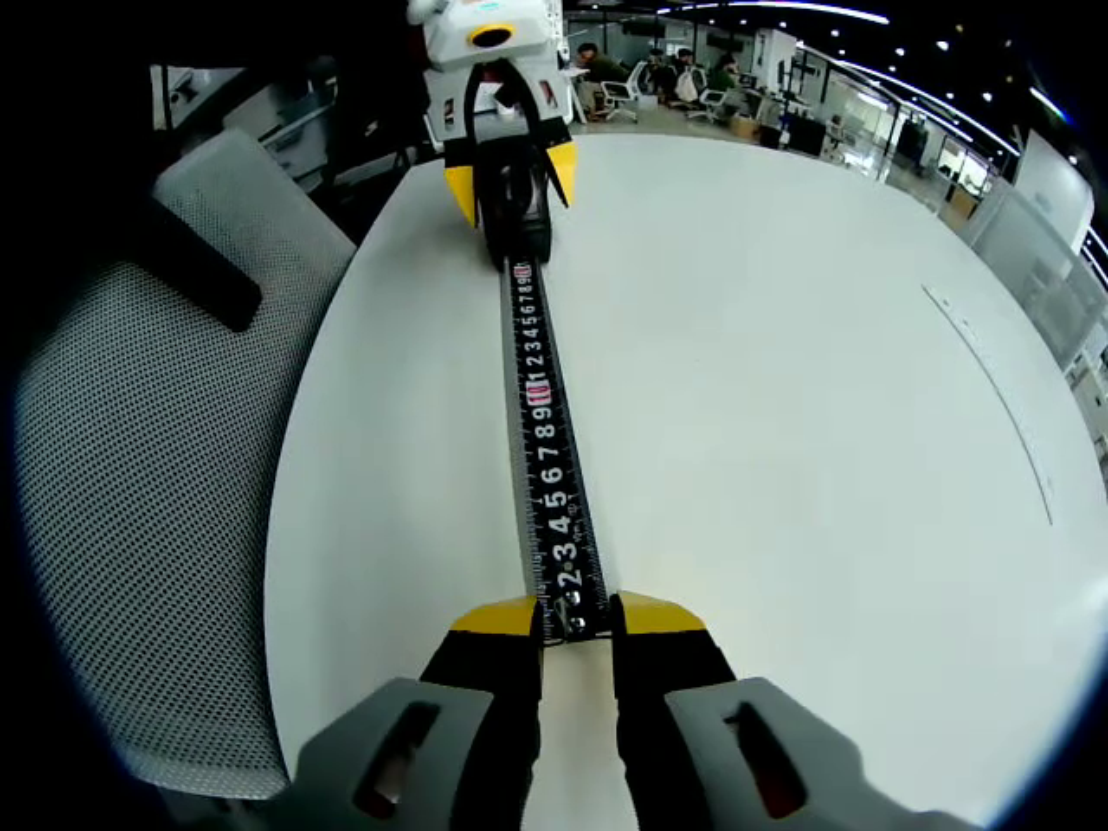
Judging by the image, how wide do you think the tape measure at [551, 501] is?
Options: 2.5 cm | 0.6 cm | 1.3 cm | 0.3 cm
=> 2.5 cm
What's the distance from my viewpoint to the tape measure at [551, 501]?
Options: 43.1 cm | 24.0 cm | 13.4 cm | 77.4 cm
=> 13.4 cm
